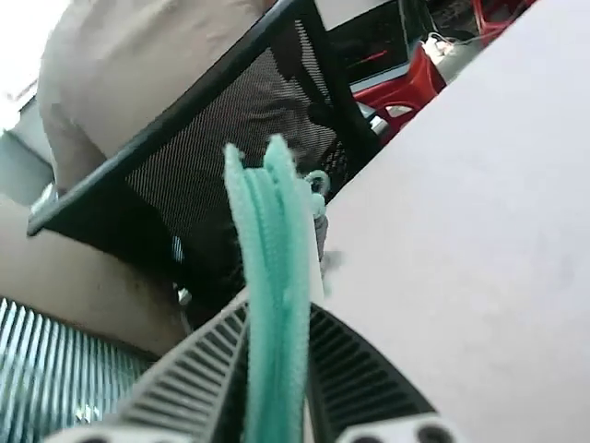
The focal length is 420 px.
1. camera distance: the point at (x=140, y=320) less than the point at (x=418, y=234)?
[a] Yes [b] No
[b] No
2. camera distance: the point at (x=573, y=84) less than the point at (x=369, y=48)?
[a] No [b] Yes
[b] Yes
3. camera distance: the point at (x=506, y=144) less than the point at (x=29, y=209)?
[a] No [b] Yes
[b] Yes
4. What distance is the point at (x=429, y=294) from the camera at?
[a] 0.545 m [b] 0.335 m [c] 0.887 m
[b] 0.335 m
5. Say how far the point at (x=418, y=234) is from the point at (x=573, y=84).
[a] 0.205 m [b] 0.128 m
[a] 0.205 m
